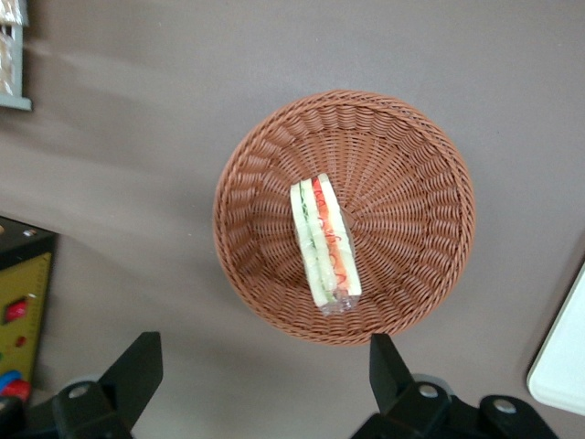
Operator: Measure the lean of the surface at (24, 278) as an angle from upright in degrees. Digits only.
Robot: 2
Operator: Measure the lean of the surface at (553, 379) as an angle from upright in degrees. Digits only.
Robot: 90
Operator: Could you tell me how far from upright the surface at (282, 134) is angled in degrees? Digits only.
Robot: 29
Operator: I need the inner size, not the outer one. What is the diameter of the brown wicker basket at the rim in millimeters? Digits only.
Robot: 273
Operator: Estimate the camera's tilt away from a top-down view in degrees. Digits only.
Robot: 11
